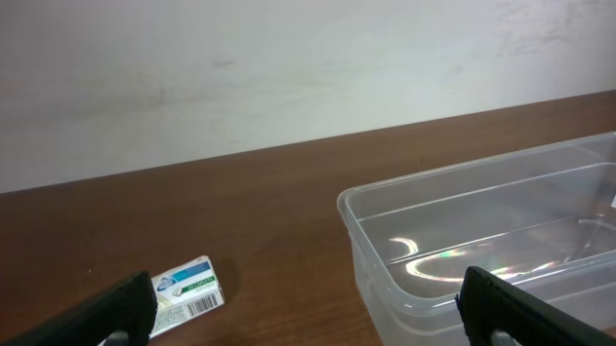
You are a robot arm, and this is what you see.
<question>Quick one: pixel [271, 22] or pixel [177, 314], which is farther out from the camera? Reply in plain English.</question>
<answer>Between pixel [177, 314] and pixel [271, 22], the one lying at greater depth is pixel [271, 22].</answer>
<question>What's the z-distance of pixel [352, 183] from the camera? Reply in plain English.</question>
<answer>The z-distance from the camera to pixel [352, 183] is 0.474 metres.</answer>
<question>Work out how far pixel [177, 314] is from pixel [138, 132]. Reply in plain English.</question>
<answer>The segment joining pixel [177, 314] and pixel [138, 132] has a length of 0.394 metres.</answer>
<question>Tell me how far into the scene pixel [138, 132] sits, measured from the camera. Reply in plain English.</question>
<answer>The z-distance from the camera to pixel [138, 132] is 0.567 metres.</answer>
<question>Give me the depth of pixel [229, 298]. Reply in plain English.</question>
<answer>The distance between the lens and pixel [229, 298] is 0.313 metres.</answer>
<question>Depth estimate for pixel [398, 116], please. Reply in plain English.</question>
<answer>Pixel [398, 116] has a depth from the camera of 0.641 metres.</answer>
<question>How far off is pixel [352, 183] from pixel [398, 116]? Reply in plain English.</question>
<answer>From pixel [398, 116] to pixel [352, 183] it is 0.242 metres.</answer>
